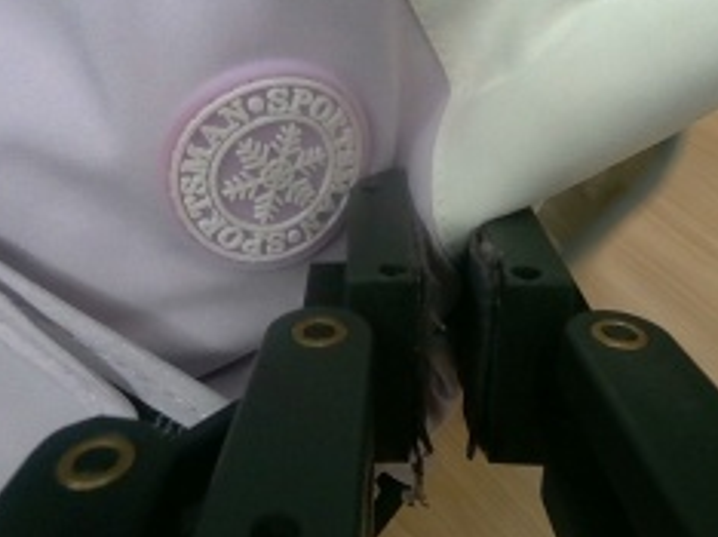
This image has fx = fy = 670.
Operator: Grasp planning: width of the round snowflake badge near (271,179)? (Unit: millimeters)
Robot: 26mm.
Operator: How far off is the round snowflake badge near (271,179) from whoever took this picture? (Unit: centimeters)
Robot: 8.9cm.
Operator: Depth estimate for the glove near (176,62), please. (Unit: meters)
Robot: 0.079m.
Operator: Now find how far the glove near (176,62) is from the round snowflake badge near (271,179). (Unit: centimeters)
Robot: 2.0cm.
